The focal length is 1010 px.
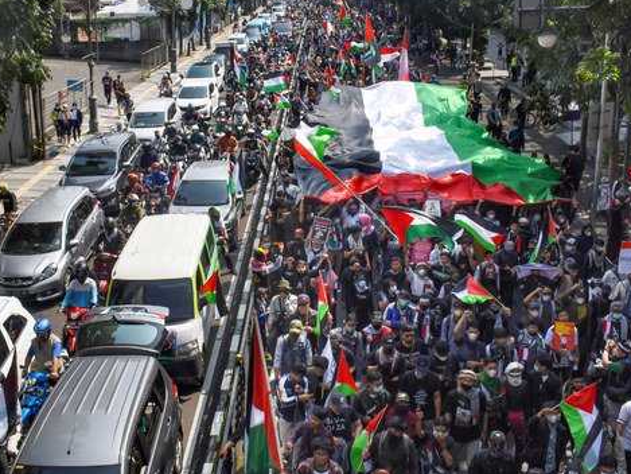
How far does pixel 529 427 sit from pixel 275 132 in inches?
745

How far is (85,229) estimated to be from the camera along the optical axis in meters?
19.3

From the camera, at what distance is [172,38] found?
170 ft

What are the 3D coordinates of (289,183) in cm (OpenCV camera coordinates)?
(-52, -108, 2038)

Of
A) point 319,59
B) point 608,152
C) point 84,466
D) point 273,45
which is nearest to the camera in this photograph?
point 84,466

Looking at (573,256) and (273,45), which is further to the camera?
(273,45)

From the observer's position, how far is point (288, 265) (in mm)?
15630

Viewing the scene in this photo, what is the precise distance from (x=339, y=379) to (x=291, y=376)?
1.77 feet

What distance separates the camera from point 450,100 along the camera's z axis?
24865 millimetres

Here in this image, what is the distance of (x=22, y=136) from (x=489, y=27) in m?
21.1

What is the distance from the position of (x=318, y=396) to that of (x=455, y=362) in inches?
65.2

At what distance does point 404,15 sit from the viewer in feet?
218

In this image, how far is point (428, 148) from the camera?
20834 millimetres

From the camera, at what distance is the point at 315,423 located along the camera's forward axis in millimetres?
9899

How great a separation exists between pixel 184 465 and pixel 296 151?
10041 mm

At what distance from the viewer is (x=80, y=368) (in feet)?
35.9

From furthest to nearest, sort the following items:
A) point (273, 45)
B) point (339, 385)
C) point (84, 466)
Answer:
1. point (273, 45)
2. point (339, 385)
3. point (84, 466)

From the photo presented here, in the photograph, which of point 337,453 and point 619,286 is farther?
point 619,286

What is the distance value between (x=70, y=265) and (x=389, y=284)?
6.69 metres

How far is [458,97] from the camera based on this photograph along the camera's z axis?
25174 mm

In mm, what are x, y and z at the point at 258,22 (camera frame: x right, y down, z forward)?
(-3664, -13914, 65175)

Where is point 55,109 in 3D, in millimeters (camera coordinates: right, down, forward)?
(-8579, -4201, 33299)

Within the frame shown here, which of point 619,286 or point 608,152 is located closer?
point 619,286
